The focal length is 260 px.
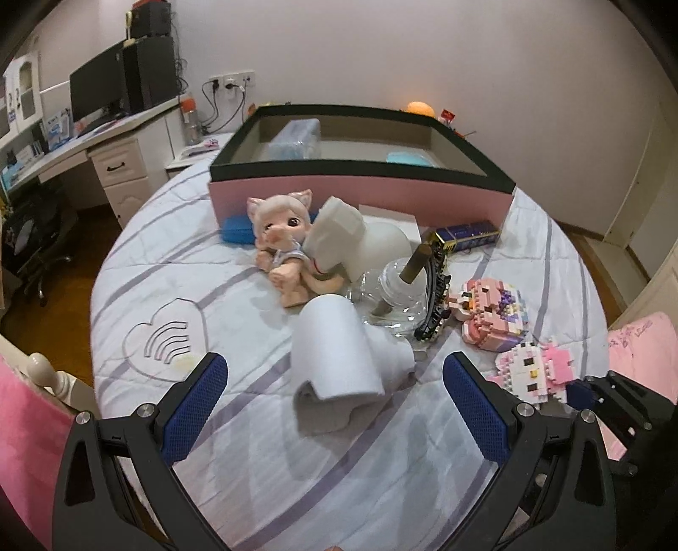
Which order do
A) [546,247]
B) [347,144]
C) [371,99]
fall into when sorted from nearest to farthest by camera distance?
[546,247] < [347,144] < [371,99]

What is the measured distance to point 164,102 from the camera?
0.807 meters

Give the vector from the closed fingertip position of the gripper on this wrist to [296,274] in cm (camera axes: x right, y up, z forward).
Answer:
(-2.0, 3.7, 1.5)

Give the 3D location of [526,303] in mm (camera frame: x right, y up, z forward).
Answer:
(158, -20, 170)

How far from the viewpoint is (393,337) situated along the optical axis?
0.119 meters

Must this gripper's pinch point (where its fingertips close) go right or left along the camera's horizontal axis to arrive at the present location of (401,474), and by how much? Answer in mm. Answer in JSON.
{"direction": "right", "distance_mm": 33}

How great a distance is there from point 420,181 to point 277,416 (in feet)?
0.641

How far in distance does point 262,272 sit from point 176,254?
7.9cm

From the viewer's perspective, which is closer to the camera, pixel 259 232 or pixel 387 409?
pixel 387 409

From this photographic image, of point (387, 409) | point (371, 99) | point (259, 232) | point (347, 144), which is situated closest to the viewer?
point (387, 409)

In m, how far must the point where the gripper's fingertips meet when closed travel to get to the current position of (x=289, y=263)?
0.053

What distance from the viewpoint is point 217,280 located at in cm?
16.9

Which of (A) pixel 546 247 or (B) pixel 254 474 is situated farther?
(A) pixel 546 247

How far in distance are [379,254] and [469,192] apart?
0.126 m

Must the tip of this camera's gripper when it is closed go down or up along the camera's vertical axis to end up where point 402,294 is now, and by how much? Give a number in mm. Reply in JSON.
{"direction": "up", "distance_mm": 28}

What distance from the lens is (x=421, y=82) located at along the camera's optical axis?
3.280 feet

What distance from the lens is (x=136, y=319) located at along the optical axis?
14.0cm

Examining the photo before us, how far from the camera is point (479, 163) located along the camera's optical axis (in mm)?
249

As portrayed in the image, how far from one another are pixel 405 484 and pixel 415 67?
1489 millimetres

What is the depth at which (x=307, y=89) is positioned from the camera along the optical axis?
1.045m

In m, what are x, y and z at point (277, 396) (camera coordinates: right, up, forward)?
(-0.028, -0.060, 0.122)

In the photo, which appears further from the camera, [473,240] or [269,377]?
[473,240]

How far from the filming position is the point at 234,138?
22.6 centimetres

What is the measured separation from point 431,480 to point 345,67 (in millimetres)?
1423

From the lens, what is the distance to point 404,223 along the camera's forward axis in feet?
0.648

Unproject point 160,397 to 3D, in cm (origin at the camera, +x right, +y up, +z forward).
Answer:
(-9.6, -6.6, 11.2)

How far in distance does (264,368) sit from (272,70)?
1.372 meters
